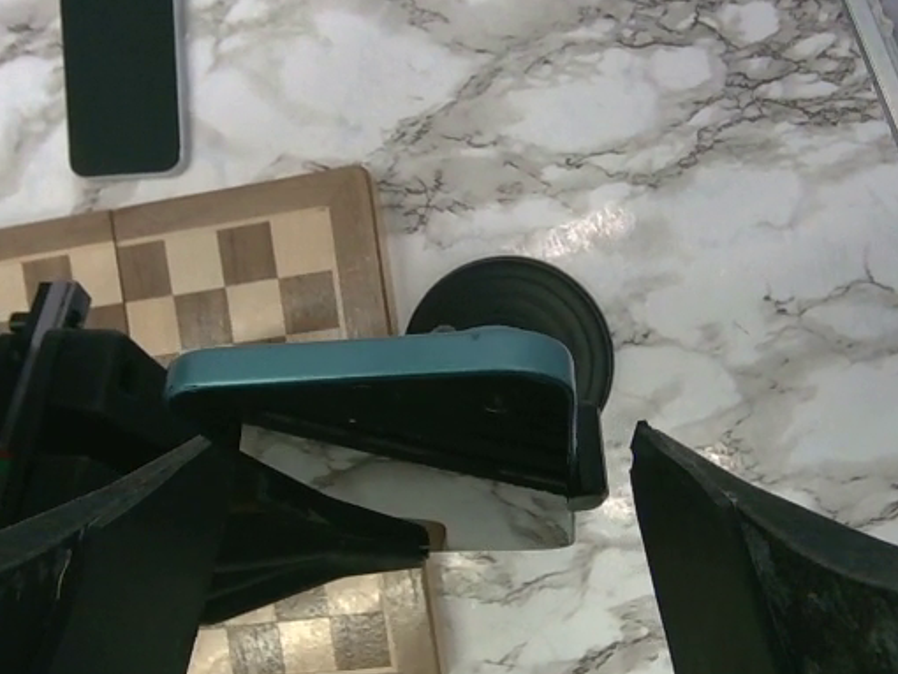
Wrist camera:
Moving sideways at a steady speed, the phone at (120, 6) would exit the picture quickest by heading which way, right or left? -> Left
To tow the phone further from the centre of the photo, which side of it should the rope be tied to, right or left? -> Left
